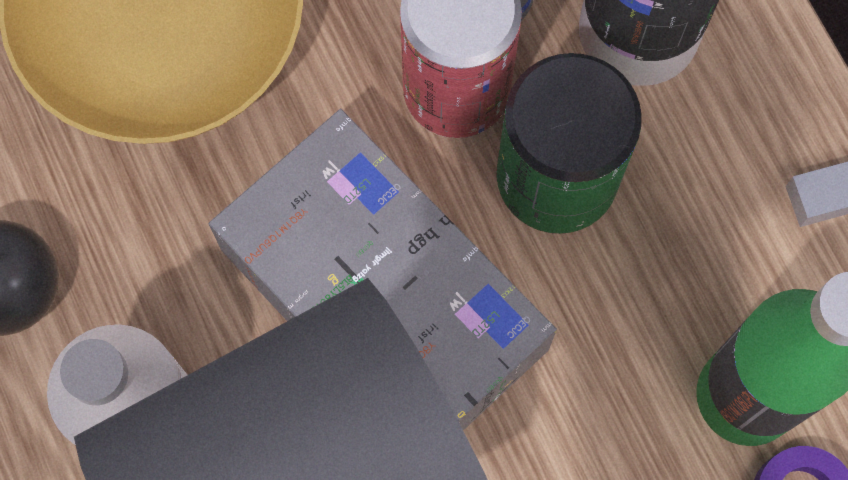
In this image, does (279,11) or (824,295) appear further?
(279,11)

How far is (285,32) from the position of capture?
0.923 m

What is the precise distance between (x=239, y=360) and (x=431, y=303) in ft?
1.313

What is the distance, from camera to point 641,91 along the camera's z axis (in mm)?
950

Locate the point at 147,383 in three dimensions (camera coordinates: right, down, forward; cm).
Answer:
(-13.7, 7.1, 76.1)

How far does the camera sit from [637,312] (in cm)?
91.3

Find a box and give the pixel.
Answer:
[393, 241]

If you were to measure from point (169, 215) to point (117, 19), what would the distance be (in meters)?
0.132

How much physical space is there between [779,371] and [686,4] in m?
0.215

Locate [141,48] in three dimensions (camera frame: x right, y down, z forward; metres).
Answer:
(-0.175, -0.119, 0.954)

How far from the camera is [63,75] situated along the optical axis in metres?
0.933

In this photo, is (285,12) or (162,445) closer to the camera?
(162,445)

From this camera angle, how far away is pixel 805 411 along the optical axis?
2.535 feet

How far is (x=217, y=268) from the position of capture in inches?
36.23

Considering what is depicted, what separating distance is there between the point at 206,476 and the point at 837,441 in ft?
1.821

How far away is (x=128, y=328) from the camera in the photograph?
2.578 ft

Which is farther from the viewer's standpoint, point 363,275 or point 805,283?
point 805,283

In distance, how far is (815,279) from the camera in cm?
91.8

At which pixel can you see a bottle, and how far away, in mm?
[778, 365], 743 mm
